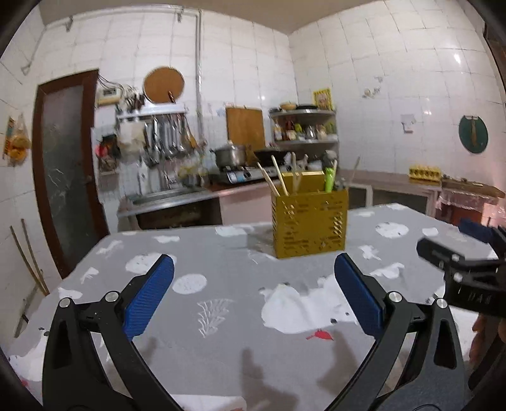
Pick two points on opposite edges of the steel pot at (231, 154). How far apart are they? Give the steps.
Physical span ≈ 22.7 cm
Edge pixels: (215, 155), (245, 153)
Apparent span = √((245 − 215)² + (155 − 153)²) = 30 px
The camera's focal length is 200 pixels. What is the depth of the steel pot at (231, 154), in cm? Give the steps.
Depth = focal length × physical span / apparent span = 200 × 22.7 / 30 = 151.3 cm
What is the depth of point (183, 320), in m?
0.220
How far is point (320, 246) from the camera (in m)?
0.379
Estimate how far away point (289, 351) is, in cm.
16.7
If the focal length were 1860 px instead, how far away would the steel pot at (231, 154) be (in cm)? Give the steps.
Depth = focal length × physical span / apparent span = 1860 × 22.7 / 30 = 1407.4 cm
